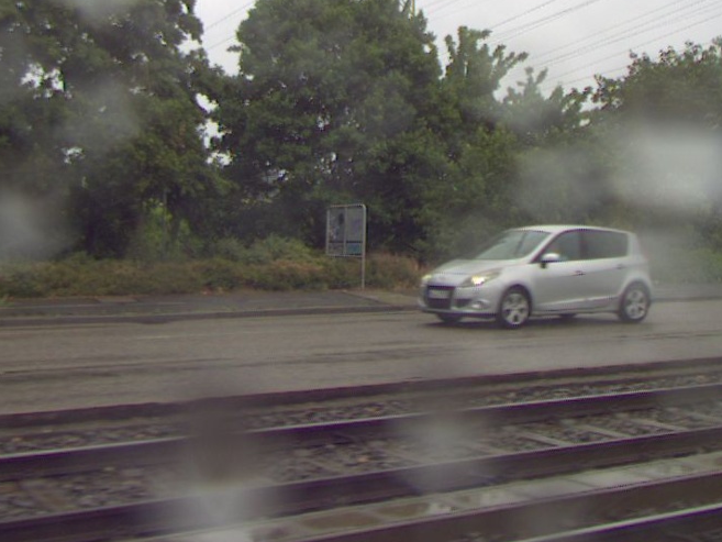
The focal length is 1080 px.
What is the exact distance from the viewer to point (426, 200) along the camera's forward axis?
29031mm

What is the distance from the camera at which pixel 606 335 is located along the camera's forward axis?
1513cm

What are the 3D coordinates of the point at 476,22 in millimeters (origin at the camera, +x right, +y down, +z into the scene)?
(3899, -8147, 36997)

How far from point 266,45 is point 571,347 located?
764 inches

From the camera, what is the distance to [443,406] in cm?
899

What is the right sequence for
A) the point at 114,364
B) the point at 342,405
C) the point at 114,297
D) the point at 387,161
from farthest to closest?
the point at 387,161 > the point at 114,297 > the point at 114,364 > the point at 342,405

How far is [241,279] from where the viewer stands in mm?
24004

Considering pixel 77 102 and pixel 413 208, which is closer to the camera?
pixel 77 102

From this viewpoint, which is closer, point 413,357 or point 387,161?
point 413,357

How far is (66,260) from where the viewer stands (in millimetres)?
21948

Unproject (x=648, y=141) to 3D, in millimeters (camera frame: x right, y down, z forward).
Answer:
(11590, -5103, 44814)

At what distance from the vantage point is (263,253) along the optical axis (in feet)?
81.8

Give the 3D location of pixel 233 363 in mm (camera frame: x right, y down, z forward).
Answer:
(-1347, 924, 11264)

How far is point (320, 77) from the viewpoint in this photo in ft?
96.5

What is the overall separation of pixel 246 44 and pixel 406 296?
11.6 meters

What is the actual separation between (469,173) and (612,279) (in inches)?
371

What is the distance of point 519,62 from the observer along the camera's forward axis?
124ft

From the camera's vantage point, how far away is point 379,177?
30695mm

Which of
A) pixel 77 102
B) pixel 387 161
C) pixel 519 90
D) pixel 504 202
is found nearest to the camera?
pixel 77 102

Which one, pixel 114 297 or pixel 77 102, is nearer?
pixel 114 297

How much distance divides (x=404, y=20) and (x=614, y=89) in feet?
55.7

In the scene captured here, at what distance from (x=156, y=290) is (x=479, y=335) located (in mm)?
9403

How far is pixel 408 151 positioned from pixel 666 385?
21.2 m
